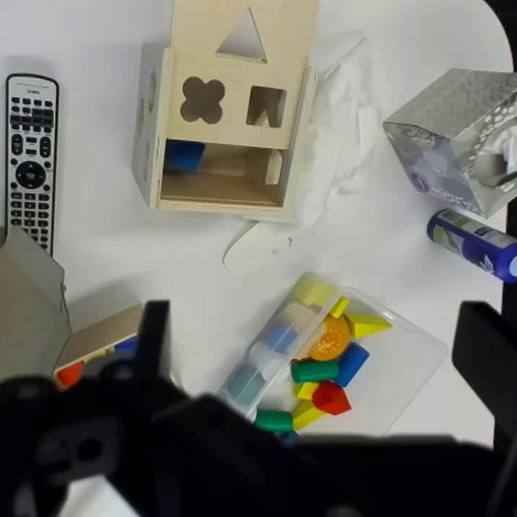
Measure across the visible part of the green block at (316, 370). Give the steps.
Actual span ≈ 6.7 cm
Endpoints: (291, 372), (337, 369)
Apparent span = √((337 − 291)² + (372 − 369)²) = 46 px
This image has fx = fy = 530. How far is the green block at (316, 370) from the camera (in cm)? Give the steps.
Depth = focal length × actual span / apparent span = 530 × 6.7 / 46 = 77.2 cm
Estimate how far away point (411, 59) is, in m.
0.64
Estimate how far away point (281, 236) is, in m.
0.68
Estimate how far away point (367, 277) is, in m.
0.74
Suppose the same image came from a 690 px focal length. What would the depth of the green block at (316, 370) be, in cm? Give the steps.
Depth = focal length × actual span / apparent span = 690 × 6.7 / 46 = 100.5 cm
